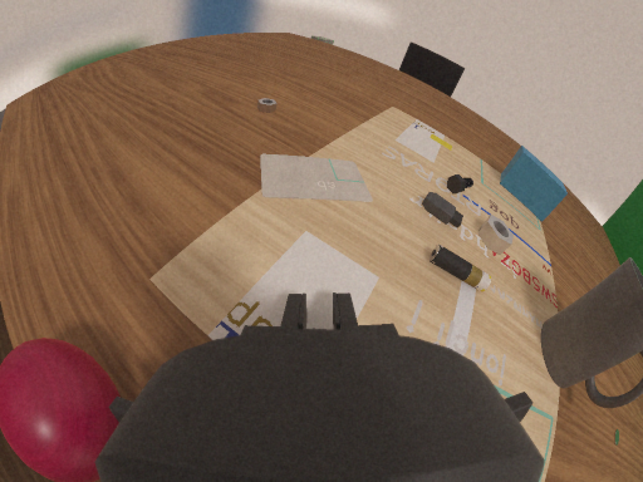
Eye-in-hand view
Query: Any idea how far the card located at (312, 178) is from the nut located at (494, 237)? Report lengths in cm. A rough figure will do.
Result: 17
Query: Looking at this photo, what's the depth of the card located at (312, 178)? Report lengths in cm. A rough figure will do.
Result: 20
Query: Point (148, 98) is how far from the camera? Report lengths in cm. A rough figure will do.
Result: 24
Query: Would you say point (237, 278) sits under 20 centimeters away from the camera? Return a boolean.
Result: true
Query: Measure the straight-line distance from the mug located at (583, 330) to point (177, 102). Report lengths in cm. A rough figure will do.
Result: 45
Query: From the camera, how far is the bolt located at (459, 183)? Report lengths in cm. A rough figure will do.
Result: 24
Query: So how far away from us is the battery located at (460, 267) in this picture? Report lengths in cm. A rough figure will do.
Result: 16
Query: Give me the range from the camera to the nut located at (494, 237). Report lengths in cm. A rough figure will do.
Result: 20
